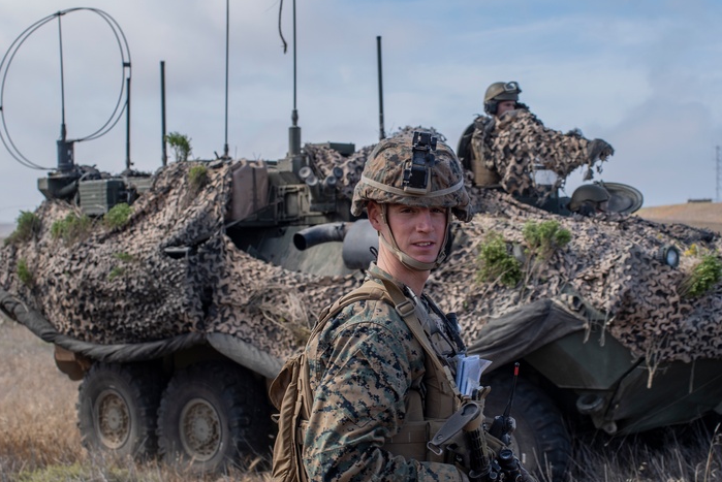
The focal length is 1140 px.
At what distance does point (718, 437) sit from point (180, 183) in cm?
435

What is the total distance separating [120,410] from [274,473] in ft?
20.9

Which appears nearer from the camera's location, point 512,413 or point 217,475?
point 512,413

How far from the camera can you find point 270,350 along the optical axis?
296 inches

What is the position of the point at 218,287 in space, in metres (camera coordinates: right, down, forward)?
(-0.98, 0.32, 7.93)

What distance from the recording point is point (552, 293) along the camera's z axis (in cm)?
642

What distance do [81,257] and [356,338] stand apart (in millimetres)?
6426

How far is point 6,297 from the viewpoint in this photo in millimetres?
9838

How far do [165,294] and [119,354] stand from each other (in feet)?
2.81

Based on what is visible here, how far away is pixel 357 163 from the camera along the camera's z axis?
26.4ft

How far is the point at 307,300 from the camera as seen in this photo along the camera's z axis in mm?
7313

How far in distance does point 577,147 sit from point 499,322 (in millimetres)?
1630

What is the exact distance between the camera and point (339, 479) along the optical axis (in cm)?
272

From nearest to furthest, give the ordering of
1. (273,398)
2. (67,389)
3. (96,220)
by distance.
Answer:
(273,398) → (96,220) → (67,389)

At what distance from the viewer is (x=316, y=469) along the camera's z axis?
9.03ft

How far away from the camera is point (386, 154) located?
10.2 ft

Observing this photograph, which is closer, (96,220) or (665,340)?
(665,340)

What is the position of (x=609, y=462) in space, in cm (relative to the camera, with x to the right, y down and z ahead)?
(153, 137, 700)

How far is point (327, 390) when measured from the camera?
2787 mm

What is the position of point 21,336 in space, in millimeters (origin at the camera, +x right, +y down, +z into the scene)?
(-5154, 1456, 17629)

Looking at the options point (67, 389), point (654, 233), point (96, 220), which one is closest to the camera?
point (654, 233)

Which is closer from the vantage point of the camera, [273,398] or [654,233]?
[273,398]

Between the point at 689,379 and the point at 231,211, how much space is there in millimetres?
3594
